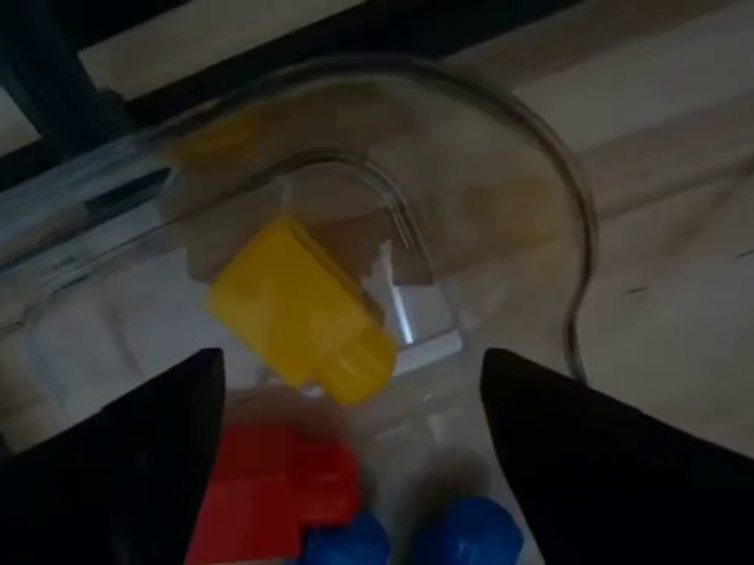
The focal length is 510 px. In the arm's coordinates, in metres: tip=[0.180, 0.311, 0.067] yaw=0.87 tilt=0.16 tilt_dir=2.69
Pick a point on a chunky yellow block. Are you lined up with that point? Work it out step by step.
Chunky yellow block: at (300, 306)
Going straight down, the gripper lands at: (356, 334)
Error right in the picture ≈ -0.015 m
Error up in the picture ≈ 0.008 m
Picture right, in the arm's axes = (cos(yaw), sin(yaw)) = (cos(0.87), sin(0.87)) = (0.645, 0.764)
Picture up, in the arm's axes = (-sin(yaw), cos(yaw)) = (-0.764, 0.645)
Move = error right × picture right + error up × picture up = -0.015 × (0.645, 0.764) + 0.008 × (-0.764, 0.645) = (-0.016, -0.006) m
Goal = tip + move = (0.180, 0.311) + (-0.016, -0.006) = (0.164, 0.305) m
Length of the move = √((-0.016)² + (-0.006)²) = 0.017 m
Lined up (within 0.02 m)? 0.017 < 0.02, so yes
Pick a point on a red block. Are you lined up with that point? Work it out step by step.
Red block: at (272, 487)
Going straight down, the gripper lands at: (356, 334)
Error right in the picture ≈ -0.025 m
Error up in the picture ≈ -0.050 m
Picture right, in the arm's axes = (cos(yaw), sin(yaw)) = (cos(0.87), sin(0.87)) = (0.645, 0.764)
Picture up, in the arm's axes = (-sin(yaw), cos(yaw)) = (-0.764, 0.645)
Move = error right × picture right + error up × picture up = -0.025 × (0.645, 0.764) + (-0.050) × (-0.764, 0.645) = (0.022, -0.051) m
Goal = tip + move = (0.180, 0.311) + (0.022, -0.051) = (0.202, 0.260) m
Length of the move = √(0.022² + (-0.051)²) = 0.056 m
Lined up (within 0.02 m)? 0.056 ≥ 0.02, so no
